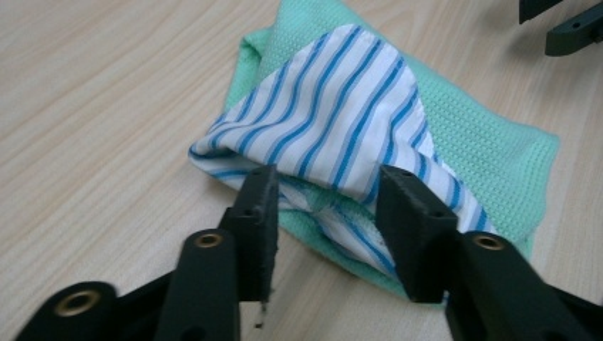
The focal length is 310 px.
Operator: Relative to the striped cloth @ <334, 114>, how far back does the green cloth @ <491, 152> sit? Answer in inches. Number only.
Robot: 1.2
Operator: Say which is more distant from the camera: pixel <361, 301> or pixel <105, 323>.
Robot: pixel <361, 301>
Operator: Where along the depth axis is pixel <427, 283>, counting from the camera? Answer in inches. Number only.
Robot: 2.9
